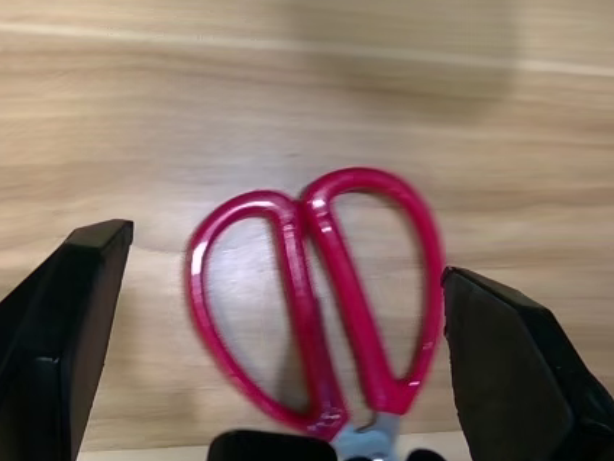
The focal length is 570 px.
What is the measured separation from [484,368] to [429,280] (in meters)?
0.095

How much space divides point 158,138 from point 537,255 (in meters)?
0.140

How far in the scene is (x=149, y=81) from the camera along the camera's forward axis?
0.188m

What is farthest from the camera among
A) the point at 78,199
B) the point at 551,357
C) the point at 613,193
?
the point at 613,193

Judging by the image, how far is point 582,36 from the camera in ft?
0.744

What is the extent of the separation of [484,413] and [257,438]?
0.181 ft

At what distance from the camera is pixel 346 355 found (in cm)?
19.2

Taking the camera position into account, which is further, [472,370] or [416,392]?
[416,392]

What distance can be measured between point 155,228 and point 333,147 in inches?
2.62

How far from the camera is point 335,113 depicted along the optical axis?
20.1cm

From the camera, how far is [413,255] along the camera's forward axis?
20.1 centimetres

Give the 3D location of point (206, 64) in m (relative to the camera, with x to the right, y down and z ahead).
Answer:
(-0.035, -0.056, 0.193)

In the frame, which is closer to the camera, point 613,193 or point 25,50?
point 25,50

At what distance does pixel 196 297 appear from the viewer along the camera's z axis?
0.177 metres

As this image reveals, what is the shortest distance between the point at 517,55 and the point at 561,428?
0.560 feet

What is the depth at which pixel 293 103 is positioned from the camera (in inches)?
7.81

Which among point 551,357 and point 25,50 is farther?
point 25,50

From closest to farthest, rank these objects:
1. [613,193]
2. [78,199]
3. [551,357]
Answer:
[551,357] < [78,199] < [613,193]

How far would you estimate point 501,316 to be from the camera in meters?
0.103

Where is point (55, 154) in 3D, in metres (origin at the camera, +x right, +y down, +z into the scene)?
(-0.081, -0.025, 0.179)

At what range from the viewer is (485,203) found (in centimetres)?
21.0

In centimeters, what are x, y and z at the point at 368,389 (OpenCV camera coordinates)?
(1.9, 5.1, 18.7)

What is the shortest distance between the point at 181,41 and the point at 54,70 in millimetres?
43
